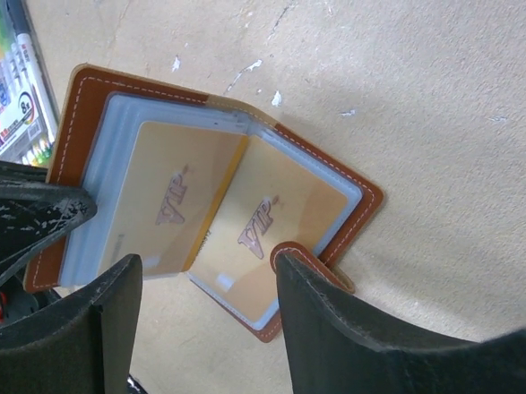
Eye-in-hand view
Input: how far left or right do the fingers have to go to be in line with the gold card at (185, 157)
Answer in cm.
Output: 1.0 left
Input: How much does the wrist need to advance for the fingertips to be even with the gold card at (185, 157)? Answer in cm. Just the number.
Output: 4.5
